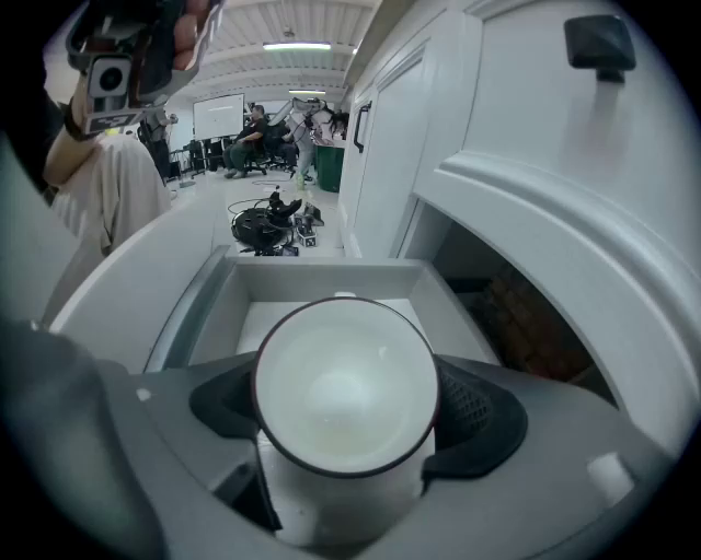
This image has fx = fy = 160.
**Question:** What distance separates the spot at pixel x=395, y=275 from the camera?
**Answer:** Close to 21.1 centimeters.

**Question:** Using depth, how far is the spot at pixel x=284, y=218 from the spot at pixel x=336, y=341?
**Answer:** I'd say 98.4 centimeters.

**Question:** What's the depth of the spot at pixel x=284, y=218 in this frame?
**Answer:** The spot at pixel x=284, y=218 sits about 89.8 centimeters away.

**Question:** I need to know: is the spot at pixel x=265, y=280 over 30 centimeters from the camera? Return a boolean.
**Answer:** false

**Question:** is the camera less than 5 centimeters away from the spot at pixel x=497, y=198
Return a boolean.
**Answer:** false

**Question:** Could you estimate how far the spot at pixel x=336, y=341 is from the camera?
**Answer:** About 7.6 centimeters.

